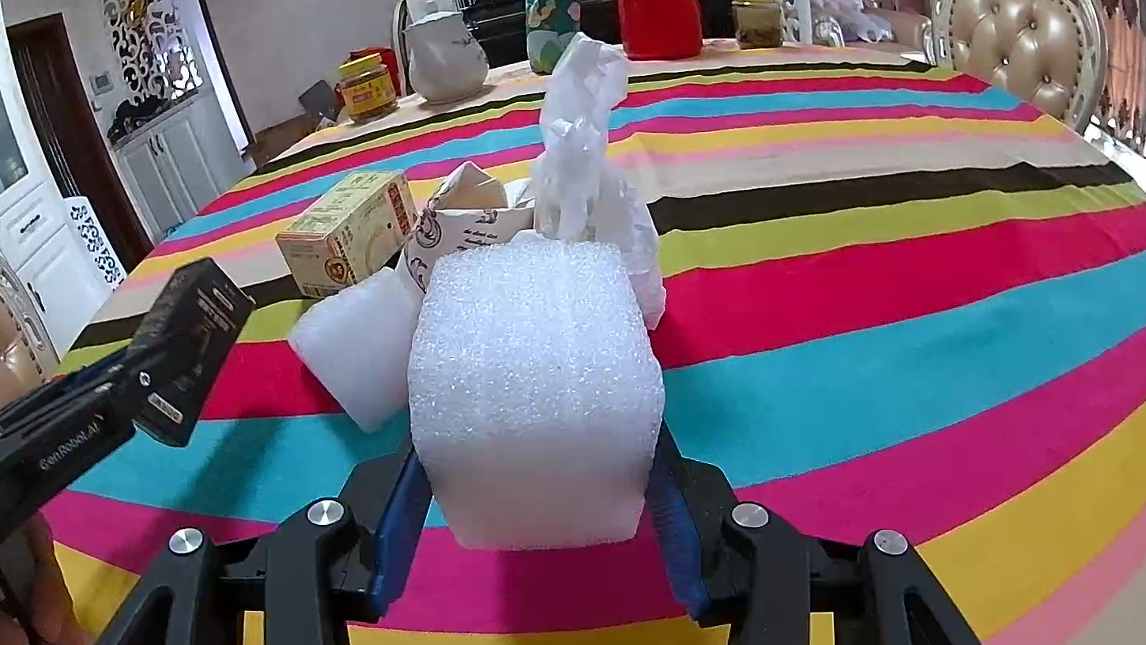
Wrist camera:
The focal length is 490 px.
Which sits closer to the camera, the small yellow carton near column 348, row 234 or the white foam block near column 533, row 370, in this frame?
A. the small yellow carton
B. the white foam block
B.
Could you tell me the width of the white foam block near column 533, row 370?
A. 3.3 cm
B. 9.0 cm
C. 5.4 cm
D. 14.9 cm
C.
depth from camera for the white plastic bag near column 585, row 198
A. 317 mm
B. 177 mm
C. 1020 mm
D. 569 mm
B.
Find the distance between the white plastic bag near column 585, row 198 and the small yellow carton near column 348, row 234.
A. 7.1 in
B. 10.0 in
A.
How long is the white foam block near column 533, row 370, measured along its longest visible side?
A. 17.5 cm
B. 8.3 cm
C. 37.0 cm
B.
